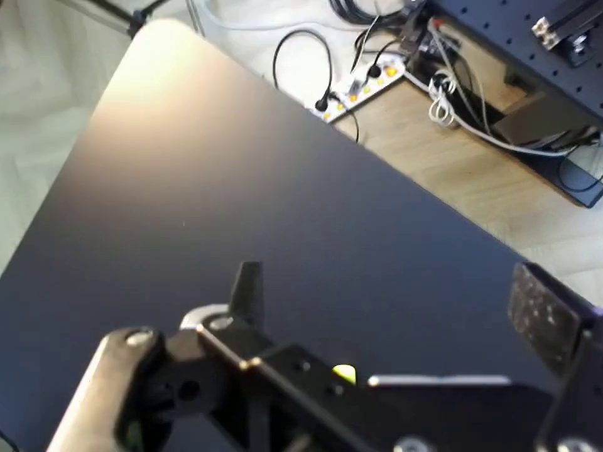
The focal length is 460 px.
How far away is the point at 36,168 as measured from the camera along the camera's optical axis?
1.650m

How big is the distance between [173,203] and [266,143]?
0.158m

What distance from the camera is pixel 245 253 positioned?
62.7cm

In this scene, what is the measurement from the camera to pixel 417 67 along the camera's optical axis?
1289 mm

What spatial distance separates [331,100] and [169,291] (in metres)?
0.897

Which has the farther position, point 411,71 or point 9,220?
point 9,220

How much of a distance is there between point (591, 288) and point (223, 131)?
46.06 inches

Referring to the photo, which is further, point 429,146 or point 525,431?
point 429,146

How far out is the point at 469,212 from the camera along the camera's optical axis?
52.48 inches

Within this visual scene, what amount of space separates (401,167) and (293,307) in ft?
2.798

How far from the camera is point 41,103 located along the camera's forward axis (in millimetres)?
1623

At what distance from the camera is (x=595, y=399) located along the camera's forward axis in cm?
8.2

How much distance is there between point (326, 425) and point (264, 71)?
1457 mm

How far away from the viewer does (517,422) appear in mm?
85

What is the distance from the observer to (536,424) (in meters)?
0.084

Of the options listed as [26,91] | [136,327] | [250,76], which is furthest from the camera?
[26,91]

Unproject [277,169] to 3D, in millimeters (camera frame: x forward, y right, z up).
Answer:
(606, -32, 74)

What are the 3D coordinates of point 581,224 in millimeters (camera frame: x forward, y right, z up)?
(1276, 777, 4)

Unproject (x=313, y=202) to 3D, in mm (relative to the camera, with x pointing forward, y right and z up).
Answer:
(600, 15, 31)

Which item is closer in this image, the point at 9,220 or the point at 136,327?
the point at 136,327

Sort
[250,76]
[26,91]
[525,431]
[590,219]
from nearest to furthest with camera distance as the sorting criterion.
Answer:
1. [525,431]
2. [250,76]
3. [590,219]
4. [26,91]

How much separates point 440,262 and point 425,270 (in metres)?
0.020

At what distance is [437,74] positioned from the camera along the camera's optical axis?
126.7 cm
